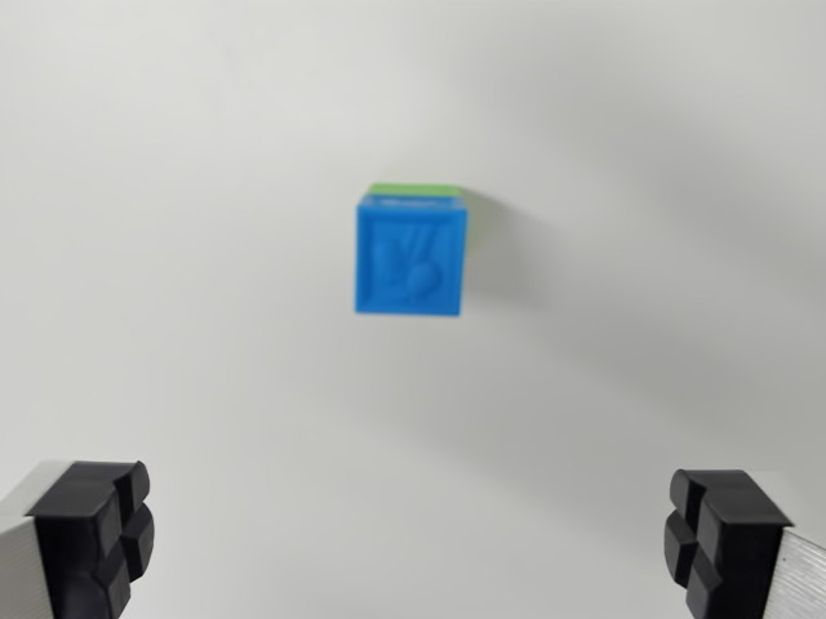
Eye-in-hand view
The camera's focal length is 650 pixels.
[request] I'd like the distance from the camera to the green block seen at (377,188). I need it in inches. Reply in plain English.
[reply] That's 15.1 in.
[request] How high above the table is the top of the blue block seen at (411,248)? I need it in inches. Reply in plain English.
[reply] Its top is 4.1 in up.
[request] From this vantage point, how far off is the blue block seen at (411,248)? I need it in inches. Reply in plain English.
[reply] Approximately 12.5 in.
